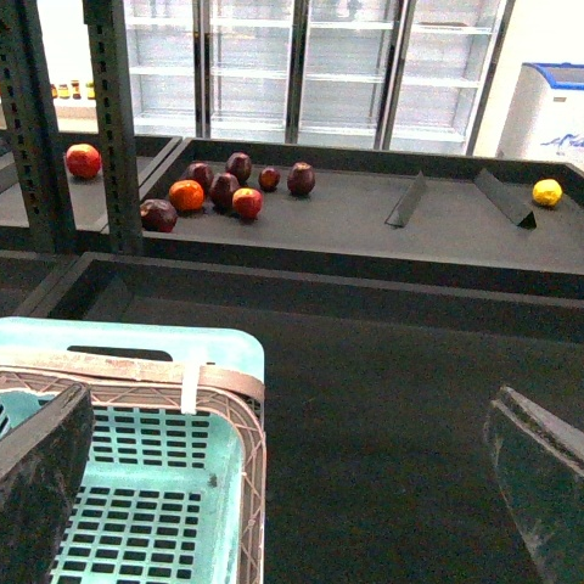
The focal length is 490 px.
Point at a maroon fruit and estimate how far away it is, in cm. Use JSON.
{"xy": [301, 179], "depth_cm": 130.5}
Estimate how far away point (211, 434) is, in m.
0.502
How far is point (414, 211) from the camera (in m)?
1.255
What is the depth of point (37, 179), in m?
0.814
